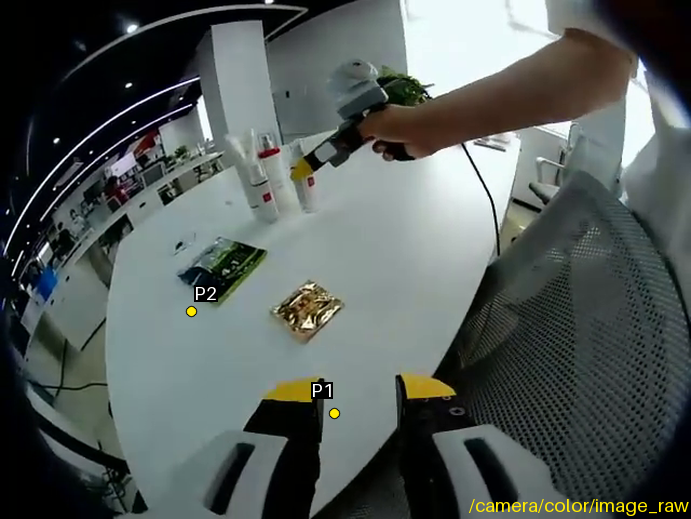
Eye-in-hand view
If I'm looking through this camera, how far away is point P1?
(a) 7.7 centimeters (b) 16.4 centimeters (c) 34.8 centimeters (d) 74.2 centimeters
b
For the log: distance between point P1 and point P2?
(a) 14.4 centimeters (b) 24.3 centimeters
b
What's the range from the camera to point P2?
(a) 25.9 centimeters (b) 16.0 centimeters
a
